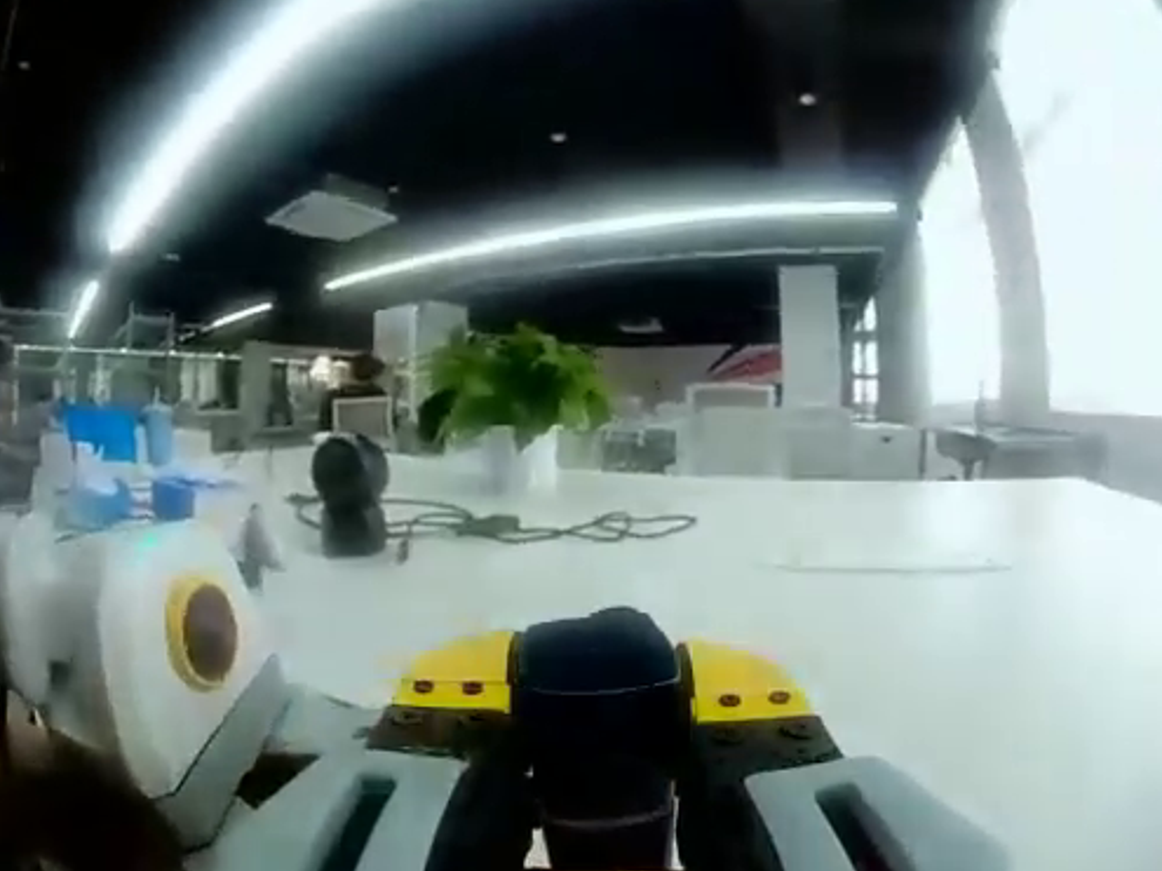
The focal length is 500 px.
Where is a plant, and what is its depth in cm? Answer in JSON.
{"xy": [529, 381], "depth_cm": 83.8}
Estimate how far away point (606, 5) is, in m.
1.652
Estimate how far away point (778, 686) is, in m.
0.077
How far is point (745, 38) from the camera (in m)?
1.840
